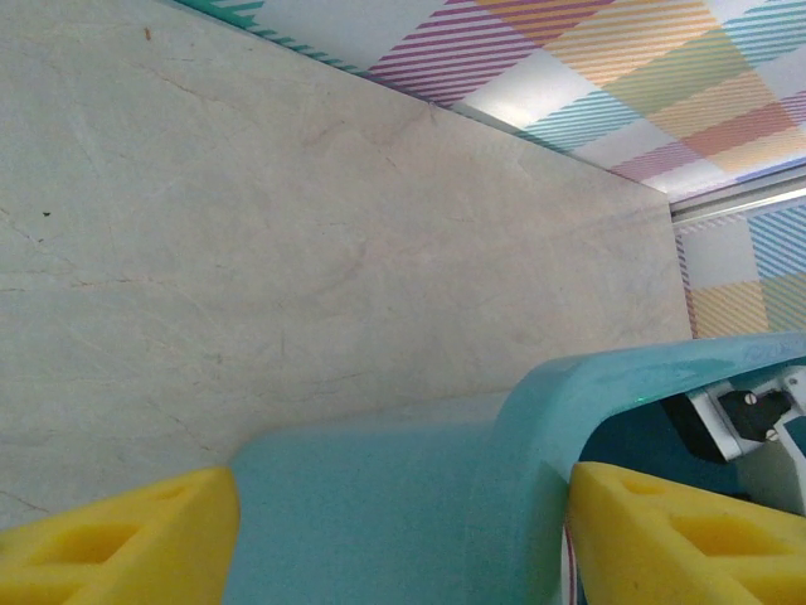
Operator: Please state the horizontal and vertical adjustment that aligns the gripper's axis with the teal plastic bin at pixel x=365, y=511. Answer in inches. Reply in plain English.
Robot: The alignment correction needed for the teal plastic bin at pixel x=365, y=511 in the gripper's frame is 0.4 inches to the left and 2.2 inches down.
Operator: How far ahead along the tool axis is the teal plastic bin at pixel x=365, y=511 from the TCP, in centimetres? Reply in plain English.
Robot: Depth-wise, along the approach, the teal plastic bin at pixel x=365, y=511 lies in front of the fingers by 4.3 centimetres.
